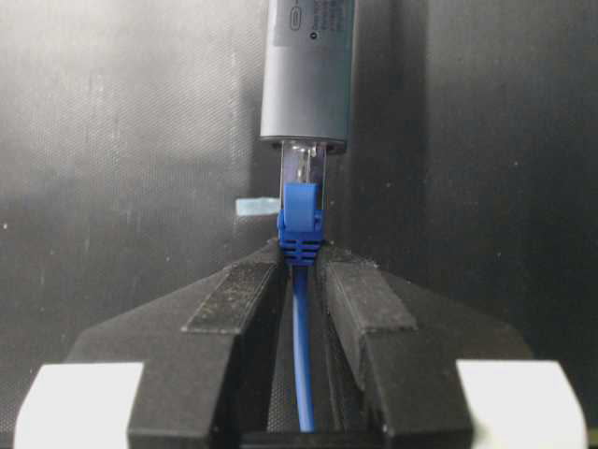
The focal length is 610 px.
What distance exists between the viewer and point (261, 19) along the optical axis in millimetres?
230

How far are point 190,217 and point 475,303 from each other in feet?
0.348

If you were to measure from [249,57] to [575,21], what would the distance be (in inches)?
4.83

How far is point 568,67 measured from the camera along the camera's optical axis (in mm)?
225

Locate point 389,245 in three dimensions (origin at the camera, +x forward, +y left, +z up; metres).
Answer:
(0.217, -0.033, -0.004)

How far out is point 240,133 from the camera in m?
0.225

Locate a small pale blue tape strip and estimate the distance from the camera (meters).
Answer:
(255, 205), 0.221 meters

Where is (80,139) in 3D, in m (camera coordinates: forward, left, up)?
(0.227, 0.080, 0.035)

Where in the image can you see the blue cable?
(303, 356)

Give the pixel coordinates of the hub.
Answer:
[306,66]

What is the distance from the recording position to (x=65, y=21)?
0.234m

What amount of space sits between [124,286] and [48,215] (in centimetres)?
4.0

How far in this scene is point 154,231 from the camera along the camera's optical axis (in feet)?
0.723

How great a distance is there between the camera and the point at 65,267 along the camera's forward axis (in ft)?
0.720

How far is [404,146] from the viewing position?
0.728ft

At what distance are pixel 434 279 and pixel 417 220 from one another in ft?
0.072

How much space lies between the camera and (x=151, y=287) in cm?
21.7
